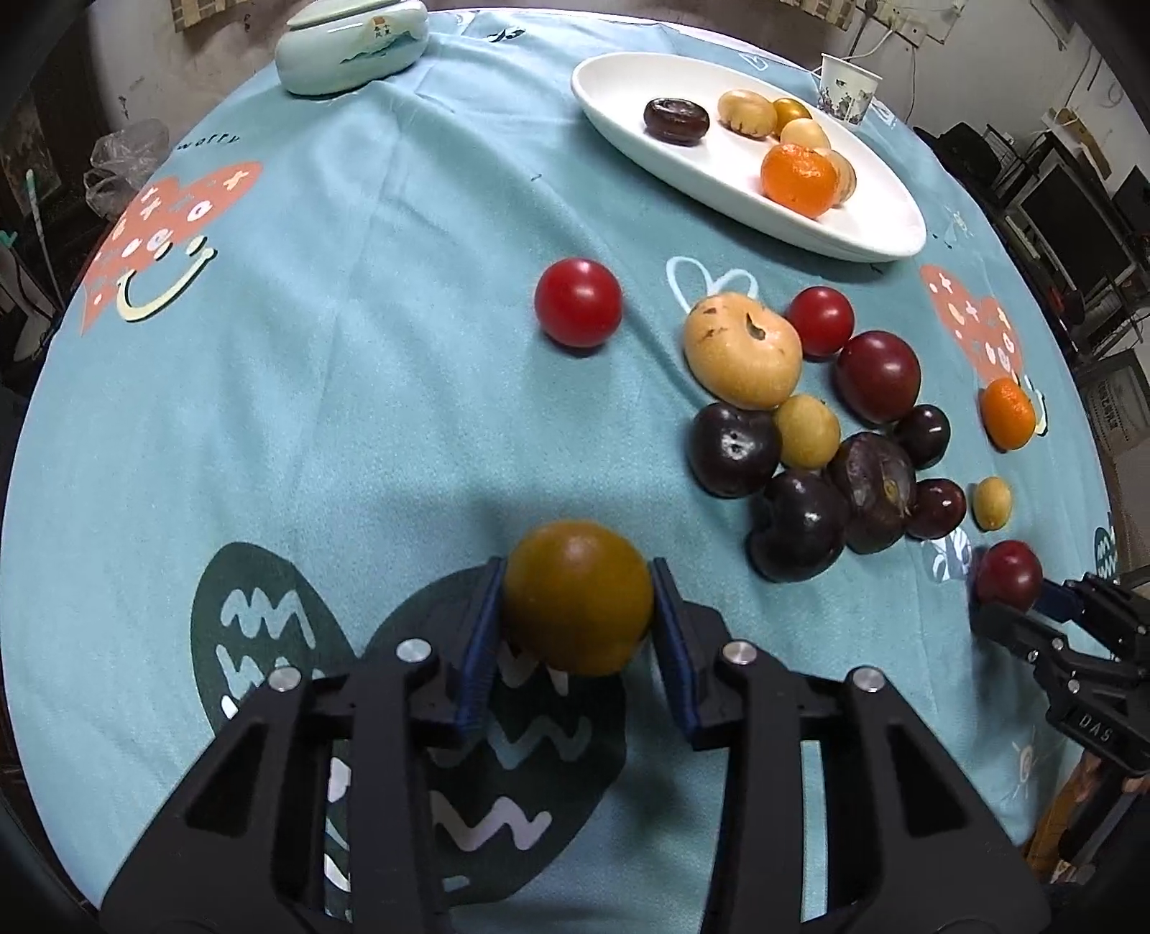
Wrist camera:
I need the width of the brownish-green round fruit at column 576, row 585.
1.5in
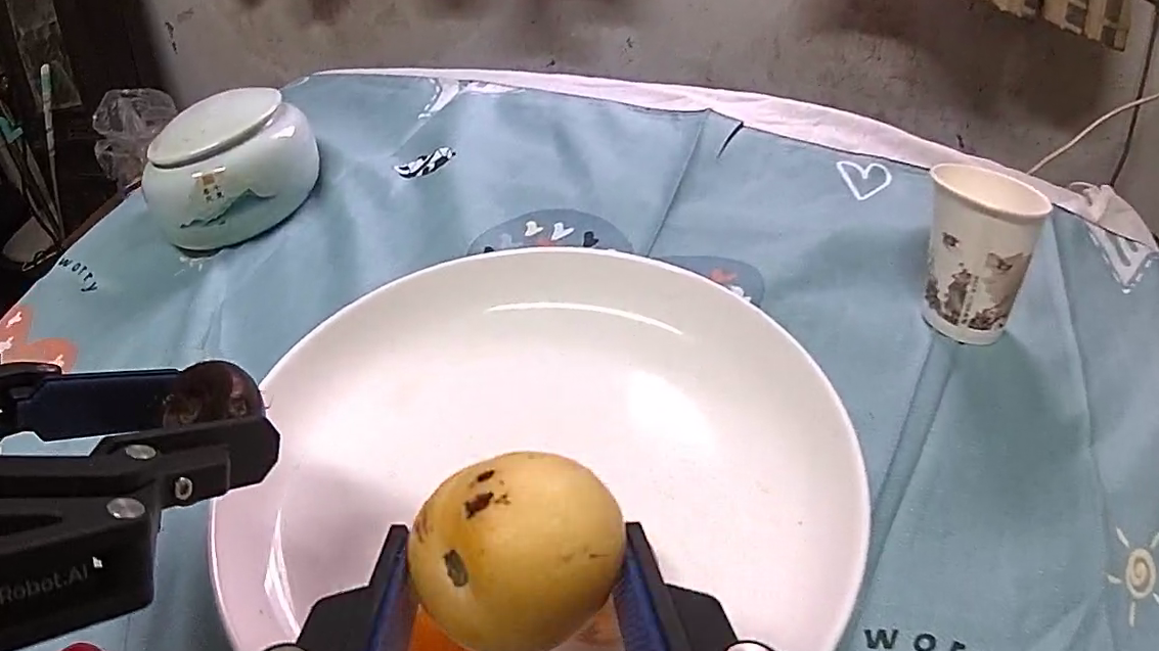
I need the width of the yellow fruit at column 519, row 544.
1.4in
